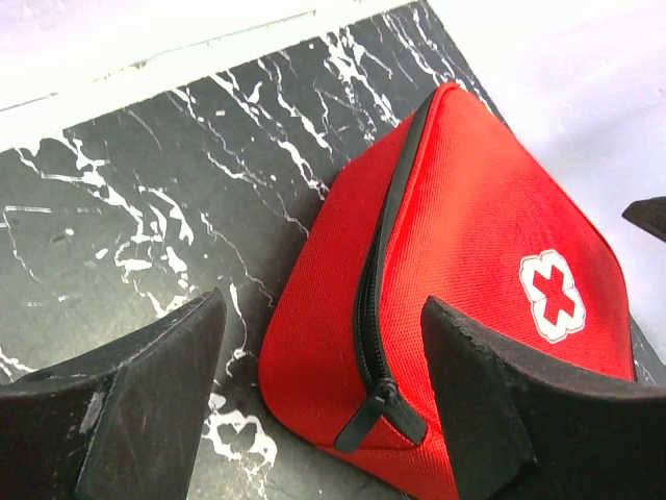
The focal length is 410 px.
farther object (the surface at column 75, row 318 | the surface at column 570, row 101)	the surface at column 570, row 101
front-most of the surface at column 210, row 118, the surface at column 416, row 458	the surface at column 416, row 458
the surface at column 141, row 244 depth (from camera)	210 mm
